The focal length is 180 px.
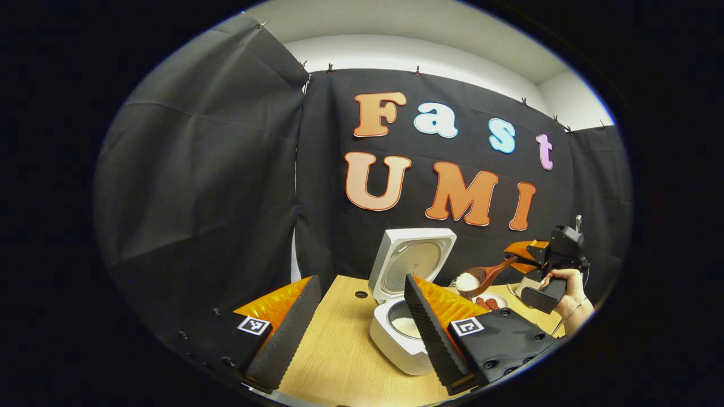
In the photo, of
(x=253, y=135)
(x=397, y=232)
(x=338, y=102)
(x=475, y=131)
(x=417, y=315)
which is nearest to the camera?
(x=417, y=315)

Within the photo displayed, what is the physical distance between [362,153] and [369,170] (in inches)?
4.24

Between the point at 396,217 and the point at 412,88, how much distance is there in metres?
0.819

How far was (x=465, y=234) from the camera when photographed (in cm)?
79.7

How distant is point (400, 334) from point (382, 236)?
0.619 metres

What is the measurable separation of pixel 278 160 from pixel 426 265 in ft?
2.590

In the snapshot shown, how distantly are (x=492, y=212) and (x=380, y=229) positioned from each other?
23.88 inches

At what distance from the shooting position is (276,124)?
27.38 inches

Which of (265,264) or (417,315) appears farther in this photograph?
(265,264)

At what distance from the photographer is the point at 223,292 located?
45.5 cm

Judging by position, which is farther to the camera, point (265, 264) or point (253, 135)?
point (265, 264)

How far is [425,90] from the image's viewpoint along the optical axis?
2.488 ft

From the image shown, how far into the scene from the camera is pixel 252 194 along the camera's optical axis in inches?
25.11

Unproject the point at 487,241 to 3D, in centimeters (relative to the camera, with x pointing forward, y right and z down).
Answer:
(77.4, 66.6, 21.4)

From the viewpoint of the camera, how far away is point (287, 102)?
0.728 m

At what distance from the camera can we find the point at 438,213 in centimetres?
81.3

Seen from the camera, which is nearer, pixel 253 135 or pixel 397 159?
pixel 253 135

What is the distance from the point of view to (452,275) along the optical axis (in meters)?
0.829

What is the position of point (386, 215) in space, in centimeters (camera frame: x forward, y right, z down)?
(88.6, 12.4, 5.4)

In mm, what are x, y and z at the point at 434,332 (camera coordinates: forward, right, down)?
(68, 39, 77)

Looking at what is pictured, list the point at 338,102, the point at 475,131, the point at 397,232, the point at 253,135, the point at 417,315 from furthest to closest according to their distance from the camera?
the point at 338,102
the point at 475,131
the point at 253,135
the point at 397,232
the point at 417,315

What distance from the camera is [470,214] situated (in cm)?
77.9

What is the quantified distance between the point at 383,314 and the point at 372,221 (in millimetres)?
570
